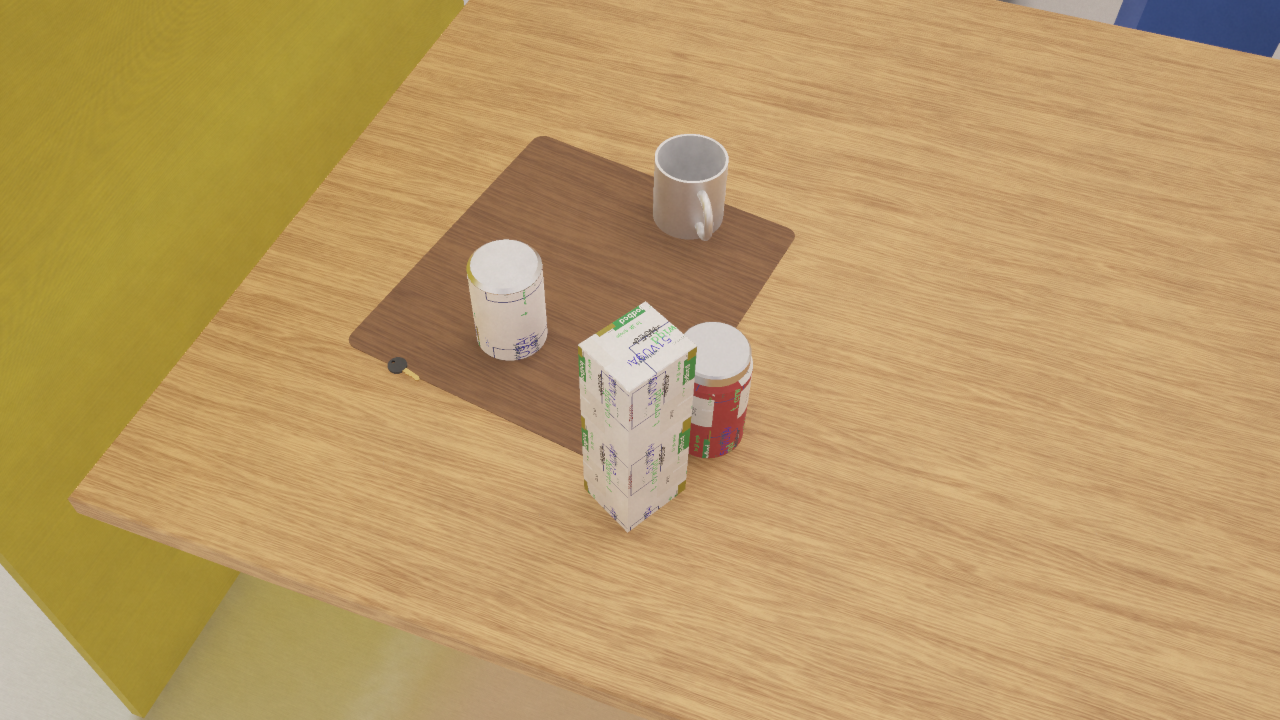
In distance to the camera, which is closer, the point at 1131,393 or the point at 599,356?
the point at 599,356

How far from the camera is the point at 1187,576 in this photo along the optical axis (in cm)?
102.2

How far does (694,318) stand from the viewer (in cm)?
120.7

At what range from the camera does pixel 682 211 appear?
1249mm

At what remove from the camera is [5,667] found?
1.65 metres

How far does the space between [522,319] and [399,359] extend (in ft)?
0.47

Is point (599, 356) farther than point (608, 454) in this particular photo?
No

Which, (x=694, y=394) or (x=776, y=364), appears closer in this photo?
(x=694, y=394)

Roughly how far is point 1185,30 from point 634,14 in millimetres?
1251

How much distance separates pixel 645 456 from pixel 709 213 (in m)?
0.35

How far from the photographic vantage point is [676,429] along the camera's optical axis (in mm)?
975

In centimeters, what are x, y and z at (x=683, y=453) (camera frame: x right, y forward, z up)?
(3.9, 101.6, -8.4)

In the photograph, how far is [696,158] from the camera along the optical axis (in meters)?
1.29

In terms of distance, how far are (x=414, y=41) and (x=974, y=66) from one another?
0.88 metres

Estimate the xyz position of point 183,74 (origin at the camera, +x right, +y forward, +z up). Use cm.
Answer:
(-52.8, 130.3, 33.0)

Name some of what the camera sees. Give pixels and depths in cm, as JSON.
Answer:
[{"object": "key", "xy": [401, 367], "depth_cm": 115.5}, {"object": "mug", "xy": [690, 199], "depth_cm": 123.3}]

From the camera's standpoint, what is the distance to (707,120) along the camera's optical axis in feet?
4.64

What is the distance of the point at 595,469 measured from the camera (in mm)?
1019
